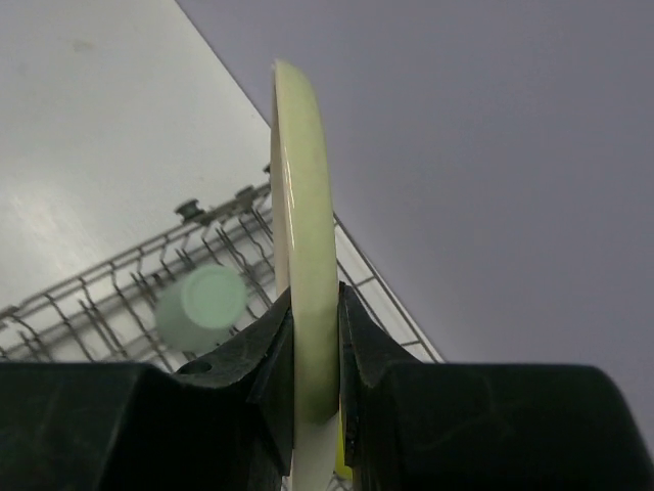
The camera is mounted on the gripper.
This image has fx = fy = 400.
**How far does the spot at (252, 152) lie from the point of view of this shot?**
622 mm

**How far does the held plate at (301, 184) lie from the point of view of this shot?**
119 mm

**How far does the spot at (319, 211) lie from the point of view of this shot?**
120 mm

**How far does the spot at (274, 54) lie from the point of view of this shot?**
566 mm

